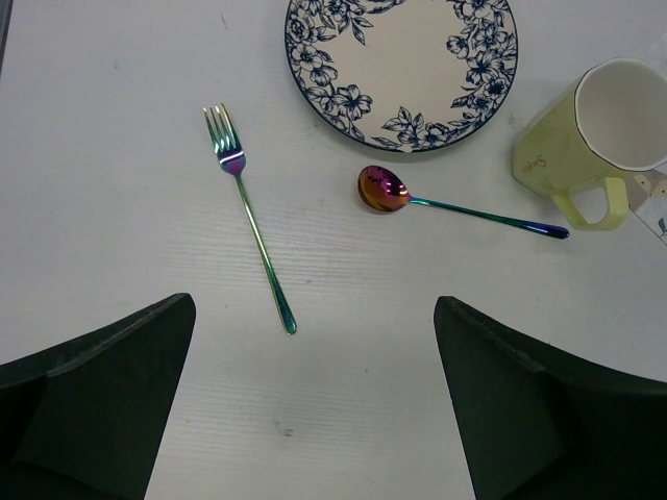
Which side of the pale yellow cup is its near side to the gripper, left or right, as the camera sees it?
left
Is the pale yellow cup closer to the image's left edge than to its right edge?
no
